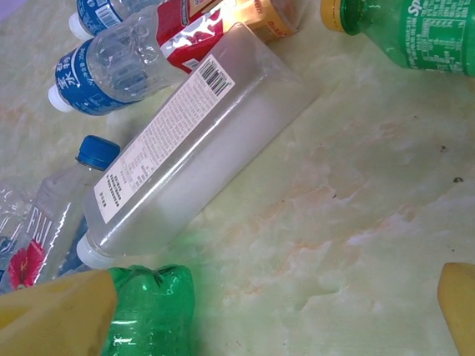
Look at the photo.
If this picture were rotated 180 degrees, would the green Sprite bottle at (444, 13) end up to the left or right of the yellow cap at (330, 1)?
left
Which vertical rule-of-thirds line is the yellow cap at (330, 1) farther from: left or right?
left
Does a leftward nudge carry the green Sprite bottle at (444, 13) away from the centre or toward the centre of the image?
toward the centre
